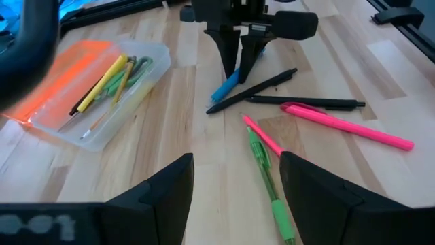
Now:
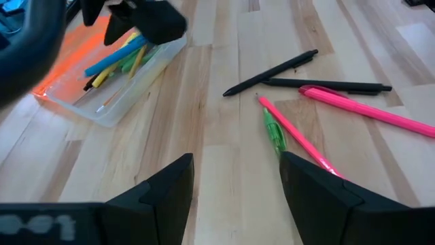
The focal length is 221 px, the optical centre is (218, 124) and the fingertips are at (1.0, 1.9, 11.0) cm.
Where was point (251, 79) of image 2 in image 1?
[235, 97]
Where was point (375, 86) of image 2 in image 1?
[350, 102]
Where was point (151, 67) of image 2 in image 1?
[137, 90]
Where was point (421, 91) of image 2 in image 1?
[392, 104]
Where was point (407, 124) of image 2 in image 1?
[381, 137]
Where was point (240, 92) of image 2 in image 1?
[224, 110]
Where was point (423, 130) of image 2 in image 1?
[395, 142]
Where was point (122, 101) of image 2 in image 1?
[109, 125]
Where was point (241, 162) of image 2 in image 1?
[227, 181]
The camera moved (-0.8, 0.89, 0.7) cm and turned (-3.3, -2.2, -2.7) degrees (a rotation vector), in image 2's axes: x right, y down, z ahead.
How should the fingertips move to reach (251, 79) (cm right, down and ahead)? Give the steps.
Same point in image 1: (235, 97)
Lens distortion: small
Without the rotation = (235, 97) rotated by (3.3, 2.2, 2.7) degrees = (245, 85)
Parallax in x = 245 - 251 = -6 px, too small to triangulate
Estimated depth ≈ 29.7 cm
Right of the camera = (x - centre x) * depth / focal length = (251 - 218) * 29.7 / 221 = 4.4 cm
Down from the camera = (y - centre y) * depth / focal length = (79 - 124) * 29.7 / 221 = -6.0 cm
From the fingertips = (right, down, depth) - fingertips = (4.4, -6.0, 29.7) - (1.0, 1.9, 11.0) = (3.4, -7.9, 18.7) cm
Between the fingers? no
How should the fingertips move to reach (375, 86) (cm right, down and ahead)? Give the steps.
Same point in image 1: (350, 102)
Lens distortion: small
Without the rotation = (350, 102) rotated by (3.3, 2.2, 2.7) degrees = (364, 95)
Parallax in x = 364 - 375 = -11 px
Pixels from centre = 364 - 218 = 146 px
Depth = (focal length * move right - pixels from centre * move ahead) / parallax = (221 * (-0.8) - 146 * 0.7) / (-11) = (-176.8 - 102.2) / (-11) = -279 / (-11) = 25.4 cm
Right of the camera ≈ 18.2 cm
Down from the camera ≈ -4.5 cm
From the fingertips = (right, down, depth) - fingertips = (18.2, -4.5, 25.4) - (1.0, 1.9, 11.0) = (17.2, -6.4, 14.4) cm
Between the fingers? no
